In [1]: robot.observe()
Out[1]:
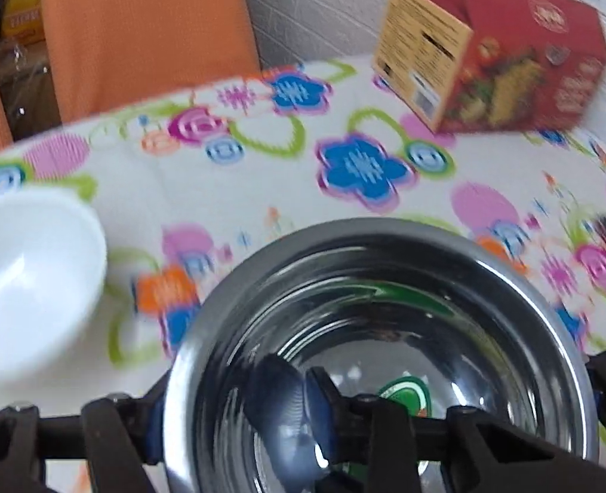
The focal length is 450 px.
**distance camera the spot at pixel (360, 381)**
16.2 cm

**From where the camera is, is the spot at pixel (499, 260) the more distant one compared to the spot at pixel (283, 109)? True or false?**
false

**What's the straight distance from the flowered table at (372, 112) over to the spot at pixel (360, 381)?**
29.2 cm

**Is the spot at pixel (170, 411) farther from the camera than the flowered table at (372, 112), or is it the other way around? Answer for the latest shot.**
the flowered table at (372, 112)

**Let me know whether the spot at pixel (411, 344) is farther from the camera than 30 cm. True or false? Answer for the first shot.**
false

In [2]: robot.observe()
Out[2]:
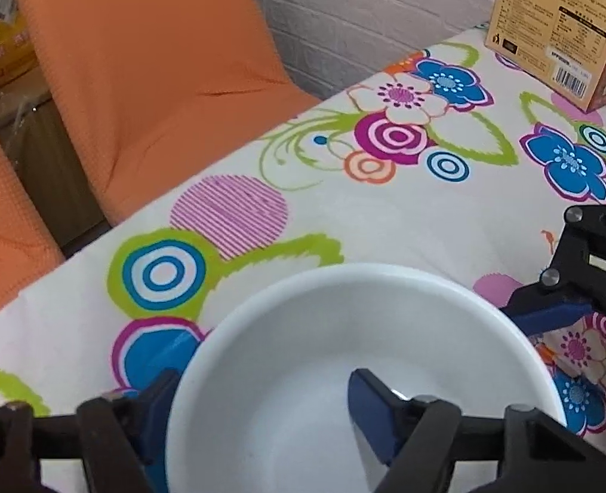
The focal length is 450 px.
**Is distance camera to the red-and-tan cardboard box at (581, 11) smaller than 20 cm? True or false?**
false

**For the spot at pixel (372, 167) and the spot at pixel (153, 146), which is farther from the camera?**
the spot at pixel (153, 146)

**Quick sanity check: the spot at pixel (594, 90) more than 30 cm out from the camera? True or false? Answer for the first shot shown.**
true

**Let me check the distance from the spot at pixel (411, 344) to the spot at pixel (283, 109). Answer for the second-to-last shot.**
26.4 cm

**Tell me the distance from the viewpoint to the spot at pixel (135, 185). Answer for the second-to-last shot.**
29.1 cm

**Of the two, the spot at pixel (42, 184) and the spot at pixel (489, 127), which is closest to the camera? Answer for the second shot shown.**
the spot at pixel (489, 127)

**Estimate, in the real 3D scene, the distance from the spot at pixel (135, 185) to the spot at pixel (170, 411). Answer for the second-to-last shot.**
22.3 cm

